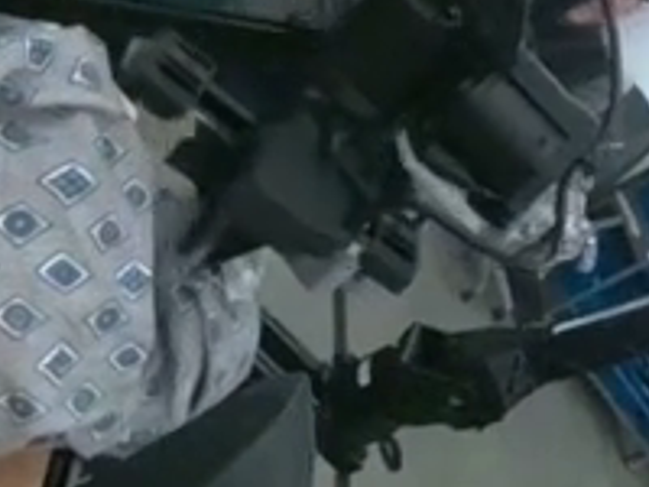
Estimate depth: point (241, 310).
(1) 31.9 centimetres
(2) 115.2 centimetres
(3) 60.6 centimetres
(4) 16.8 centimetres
3
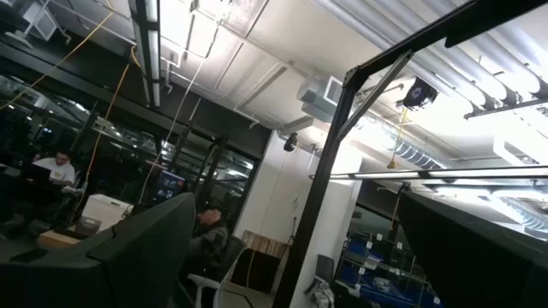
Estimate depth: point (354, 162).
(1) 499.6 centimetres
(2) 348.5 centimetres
1
